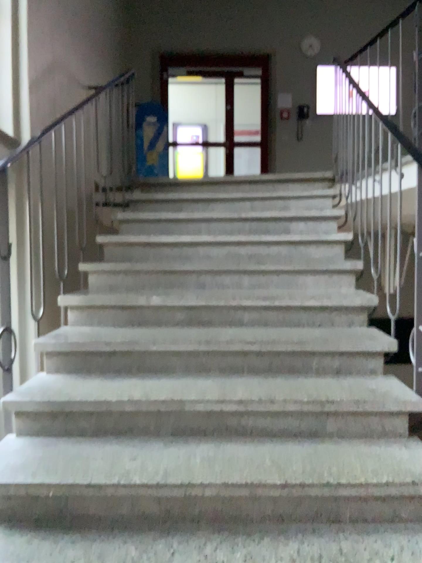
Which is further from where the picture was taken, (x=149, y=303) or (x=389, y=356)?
(x=149, y=303)

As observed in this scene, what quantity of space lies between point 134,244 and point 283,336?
1326mm

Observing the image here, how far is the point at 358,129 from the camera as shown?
2844 millimetres

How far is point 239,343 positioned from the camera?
214 cm

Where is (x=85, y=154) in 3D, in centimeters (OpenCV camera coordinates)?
(-79, -77, 298)

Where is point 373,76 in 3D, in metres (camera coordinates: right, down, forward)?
(1.20, -1.46, 3.46)

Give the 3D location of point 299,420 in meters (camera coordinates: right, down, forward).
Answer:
(0.34, 0.56, 1.82)

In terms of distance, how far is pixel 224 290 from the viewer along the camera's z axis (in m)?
2.53

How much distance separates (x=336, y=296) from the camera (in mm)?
2414

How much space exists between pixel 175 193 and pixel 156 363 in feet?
6.03

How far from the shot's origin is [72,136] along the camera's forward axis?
3146 mm

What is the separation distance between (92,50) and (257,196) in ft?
7.17

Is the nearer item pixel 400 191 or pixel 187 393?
pixel 187 393

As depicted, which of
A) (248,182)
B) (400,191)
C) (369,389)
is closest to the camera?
(369,389)

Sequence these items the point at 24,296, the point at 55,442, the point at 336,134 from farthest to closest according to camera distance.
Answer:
the point at 336,134 → the point at 24,296 → the point at 55,442

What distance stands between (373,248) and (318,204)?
3.69 feet

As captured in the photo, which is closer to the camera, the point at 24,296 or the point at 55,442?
the point at 55,442

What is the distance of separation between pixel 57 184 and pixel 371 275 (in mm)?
2094

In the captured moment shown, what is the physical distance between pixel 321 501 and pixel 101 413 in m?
0.87

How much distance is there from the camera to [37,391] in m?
1.90

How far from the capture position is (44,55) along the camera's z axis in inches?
118

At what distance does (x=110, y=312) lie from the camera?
7.95 ft

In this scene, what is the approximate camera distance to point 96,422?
6.05 feet
